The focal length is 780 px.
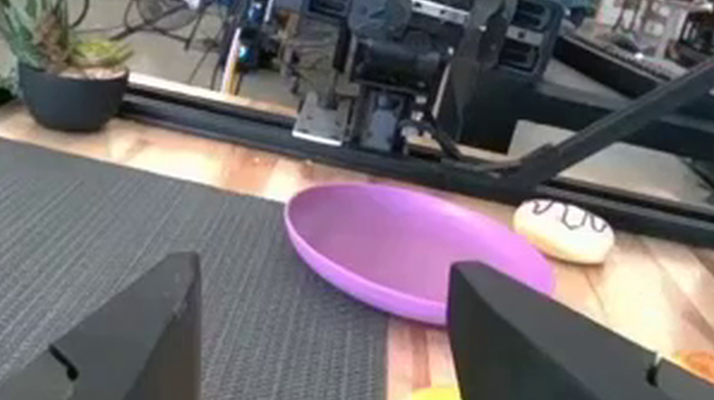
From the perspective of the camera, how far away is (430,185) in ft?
2.661

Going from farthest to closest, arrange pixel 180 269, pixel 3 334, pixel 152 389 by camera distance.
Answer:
pixel 3 334
pixel 180 269
pixel 152 389

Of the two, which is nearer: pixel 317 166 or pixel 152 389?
pixel 152 389

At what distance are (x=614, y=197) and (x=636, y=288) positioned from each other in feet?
0.703

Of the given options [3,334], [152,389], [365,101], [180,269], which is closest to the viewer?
[152,389]

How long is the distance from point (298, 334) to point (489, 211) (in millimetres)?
350

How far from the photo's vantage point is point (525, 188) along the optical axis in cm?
83.0

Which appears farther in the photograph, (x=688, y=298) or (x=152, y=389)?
(x=688, y=298)

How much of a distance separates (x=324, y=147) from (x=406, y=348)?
338mm

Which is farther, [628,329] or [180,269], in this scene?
[628,329]

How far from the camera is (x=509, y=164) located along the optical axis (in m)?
0.843

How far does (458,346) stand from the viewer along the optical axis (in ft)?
0.349

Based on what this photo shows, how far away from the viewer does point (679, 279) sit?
714 millimetres

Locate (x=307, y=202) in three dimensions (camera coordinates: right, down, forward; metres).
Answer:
(-0.041, 0.002, 0.626)

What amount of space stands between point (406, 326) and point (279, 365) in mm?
112

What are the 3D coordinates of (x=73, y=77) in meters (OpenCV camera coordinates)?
(-0.255, -0.109, 0.669)

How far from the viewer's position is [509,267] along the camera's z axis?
635mm

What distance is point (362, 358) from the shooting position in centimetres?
47.4

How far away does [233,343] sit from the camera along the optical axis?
45.8 cm

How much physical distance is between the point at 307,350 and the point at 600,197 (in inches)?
19.57

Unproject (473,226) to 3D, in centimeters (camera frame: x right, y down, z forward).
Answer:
(9.6, 2.2, 67.5)

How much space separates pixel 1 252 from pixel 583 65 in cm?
100.9

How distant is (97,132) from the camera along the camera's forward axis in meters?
0.715
